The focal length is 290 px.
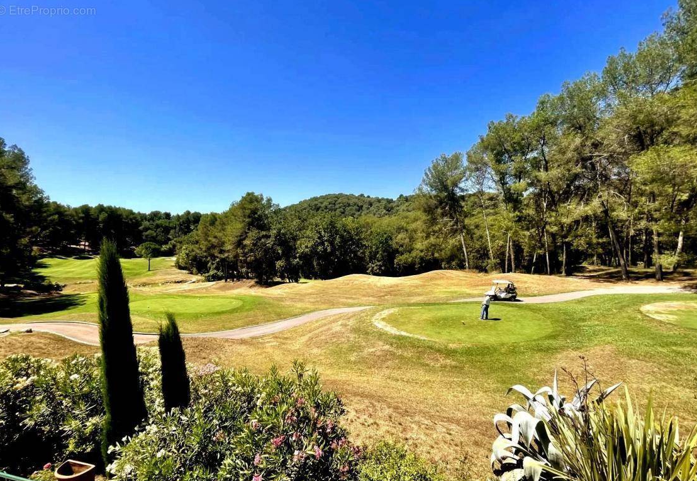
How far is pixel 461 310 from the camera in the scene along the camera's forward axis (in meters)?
18.2

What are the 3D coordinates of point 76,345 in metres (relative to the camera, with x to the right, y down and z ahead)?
(-14.10, 5.43, 15.17)

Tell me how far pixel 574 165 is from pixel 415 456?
33.6 meters

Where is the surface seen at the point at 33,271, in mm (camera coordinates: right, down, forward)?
(-62133, 6013, 57750)

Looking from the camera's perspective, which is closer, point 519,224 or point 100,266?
point 100,266

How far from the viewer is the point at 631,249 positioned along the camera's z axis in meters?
48.5

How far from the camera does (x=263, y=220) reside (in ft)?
150

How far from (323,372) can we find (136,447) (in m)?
8.31

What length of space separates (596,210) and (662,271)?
10405 mm

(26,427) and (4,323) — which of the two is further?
(4,323)

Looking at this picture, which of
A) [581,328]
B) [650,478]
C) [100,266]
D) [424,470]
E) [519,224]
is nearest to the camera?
[650,478]

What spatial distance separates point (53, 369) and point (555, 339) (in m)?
18.8

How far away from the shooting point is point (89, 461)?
24.0ft

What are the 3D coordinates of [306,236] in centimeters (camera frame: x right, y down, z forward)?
(-783, -77, 5454)

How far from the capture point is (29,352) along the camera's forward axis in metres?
13.3

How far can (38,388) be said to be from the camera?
8.00 meters

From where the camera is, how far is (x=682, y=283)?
23.5 meters

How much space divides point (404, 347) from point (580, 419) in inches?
379

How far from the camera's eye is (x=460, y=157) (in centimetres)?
4201

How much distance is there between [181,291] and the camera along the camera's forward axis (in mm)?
40492

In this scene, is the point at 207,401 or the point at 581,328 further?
the point at 581,328

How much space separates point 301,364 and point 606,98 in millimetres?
38166

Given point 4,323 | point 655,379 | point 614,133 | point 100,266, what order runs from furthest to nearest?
point 614,133 > point 4,323 > point 655,379 > point 100,266
